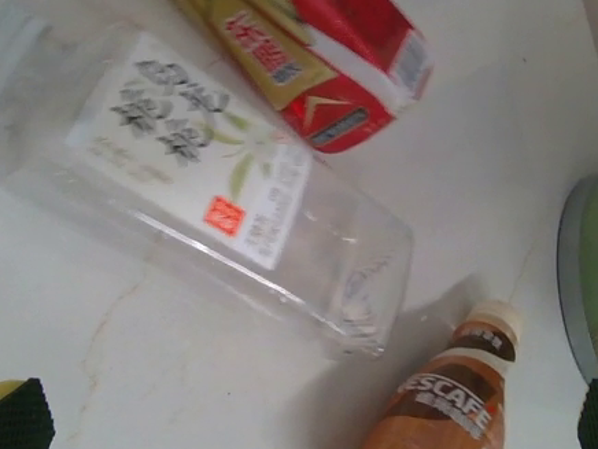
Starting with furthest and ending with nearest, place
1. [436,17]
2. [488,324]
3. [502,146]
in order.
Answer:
[502,146], [436,17], [488,324]

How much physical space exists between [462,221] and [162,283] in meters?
0.214

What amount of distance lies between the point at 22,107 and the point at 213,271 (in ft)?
0.338

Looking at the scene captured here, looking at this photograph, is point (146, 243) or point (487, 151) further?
point (487, 151)

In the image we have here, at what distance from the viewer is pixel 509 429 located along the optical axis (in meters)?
0.356

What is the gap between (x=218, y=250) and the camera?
18.9cm

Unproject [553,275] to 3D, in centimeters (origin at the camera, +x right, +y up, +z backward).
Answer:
(20.0, -4.0, -42.1)

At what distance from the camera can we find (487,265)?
36.7cm

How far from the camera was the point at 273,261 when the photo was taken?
0.653 ft

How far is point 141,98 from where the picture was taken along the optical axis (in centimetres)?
17.8

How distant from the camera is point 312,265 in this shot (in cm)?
21.2

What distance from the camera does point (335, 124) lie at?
25.3 cm

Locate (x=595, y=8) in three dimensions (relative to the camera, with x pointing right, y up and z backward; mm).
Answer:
(320, 232, -565)

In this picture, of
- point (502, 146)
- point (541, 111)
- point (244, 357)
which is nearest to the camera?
point (244, 357)

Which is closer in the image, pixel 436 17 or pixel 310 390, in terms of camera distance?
pixel 310 390

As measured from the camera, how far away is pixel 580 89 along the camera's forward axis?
50.1 cm

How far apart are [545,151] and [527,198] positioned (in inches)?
2.18

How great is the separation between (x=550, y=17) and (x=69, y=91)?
0.462 meters

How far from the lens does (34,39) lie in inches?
6.51

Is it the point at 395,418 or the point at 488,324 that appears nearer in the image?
the point at 395,418

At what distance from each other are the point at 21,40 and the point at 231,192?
0.081 m

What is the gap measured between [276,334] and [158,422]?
2.59 inches

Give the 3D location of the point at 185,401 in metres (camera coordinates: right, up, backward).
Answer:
(-0.047, -0.073, -0.224)
